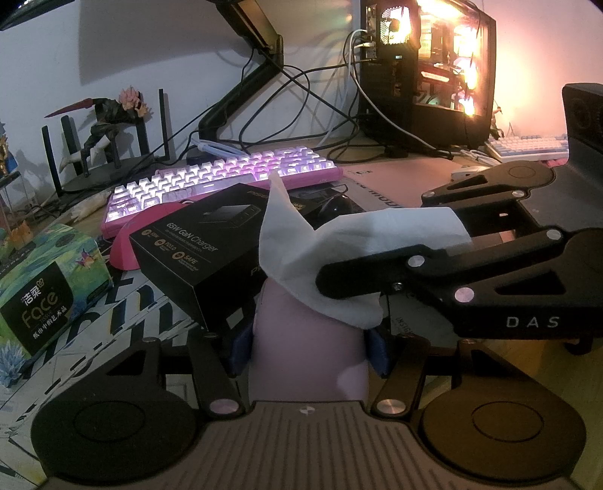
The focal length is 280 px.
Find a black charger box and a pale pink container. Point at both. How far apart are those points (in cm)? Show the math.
Black charger box: pixel (203, 241), depth: about 18.4 cm
Pale pink container: pixel (301, 339), depth: about 11.7 cm
Gap in the image plane: about 8.3 cm
Depth gap = 18.4 - 11.7 = 6.7 cm
Distance = sqrt(gap in the image plane^2 + depth gap^2) = sqrt(8.3^2 + 6.7^2) = 10.7 cm
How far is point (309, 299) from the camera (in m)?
0.123
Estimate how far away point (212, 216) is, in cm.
21.6
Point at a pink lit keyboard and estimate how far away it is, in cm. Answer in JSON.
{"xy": [225, 176], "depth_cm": 33.4}
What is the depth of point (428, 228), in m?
0.102
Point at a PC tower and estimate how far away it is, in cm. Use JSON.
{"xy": [426, 71], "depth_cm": 51.4}
